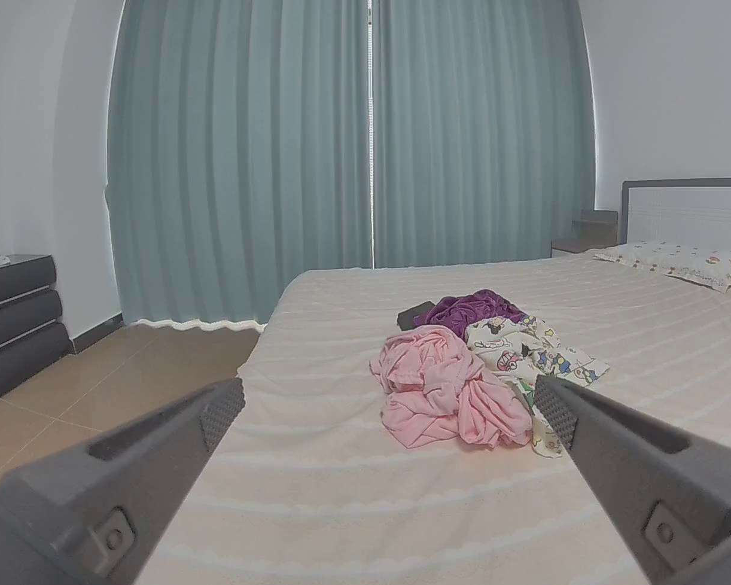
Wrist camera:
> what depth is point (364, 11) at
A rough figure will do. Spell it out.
One hundred thirty-seven centimetres
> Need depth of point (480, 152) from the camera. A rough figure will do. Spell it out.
One hundred sixty-eight centimetres
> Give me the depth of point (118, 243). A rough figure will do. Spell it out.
One hundred sixty-nine centimetres
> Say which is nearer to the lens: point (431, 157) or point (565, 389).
Point (565, 389)
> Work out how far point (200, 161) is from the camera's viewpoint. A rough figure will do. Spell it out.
One hundred fifty-nine centimetres
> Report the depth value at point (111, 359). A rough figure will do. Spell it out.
One hundred forty-four centimetres
